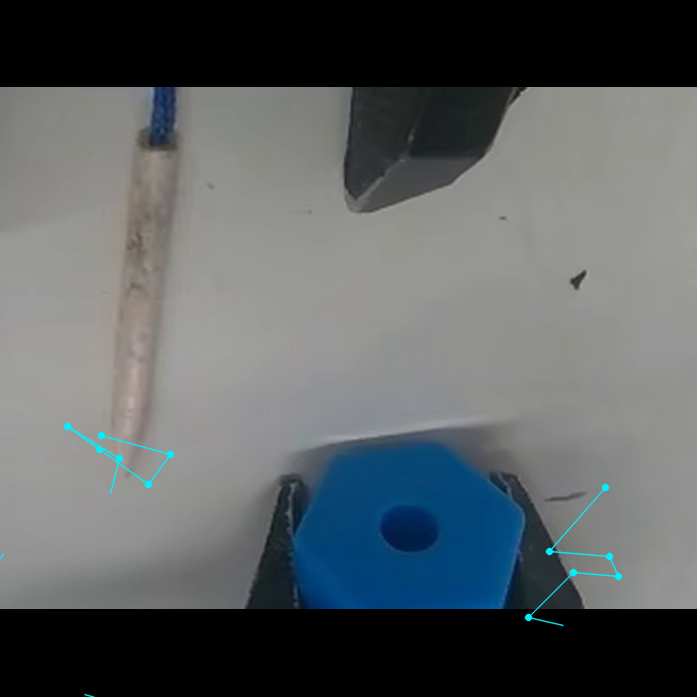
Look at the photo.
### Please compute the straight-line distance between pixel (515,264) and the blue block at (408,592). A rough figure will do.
4 centimeters.

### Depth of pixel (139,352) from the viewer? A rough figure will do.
11 centimeters.

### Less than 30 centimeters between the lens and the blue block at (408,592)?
Yes.

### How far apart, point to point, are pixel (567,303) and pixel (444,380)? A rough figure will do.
2 centimeters.

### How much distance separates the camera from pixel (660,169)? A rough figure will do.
11 centimeters.

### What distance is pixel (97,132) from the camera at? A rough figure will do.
10 centimeters.

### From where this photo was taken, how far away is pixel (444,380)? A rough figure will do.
13 centimeters.

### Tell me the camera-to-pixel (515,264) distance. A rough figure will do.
12 centimeters.

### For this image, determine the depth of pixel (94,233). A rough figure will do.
10 centimeters.

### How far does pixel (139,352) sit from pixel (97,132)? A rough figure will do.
3 centimeters.

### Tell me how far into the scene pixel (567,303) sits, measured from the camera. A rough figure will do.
12 centimeters.

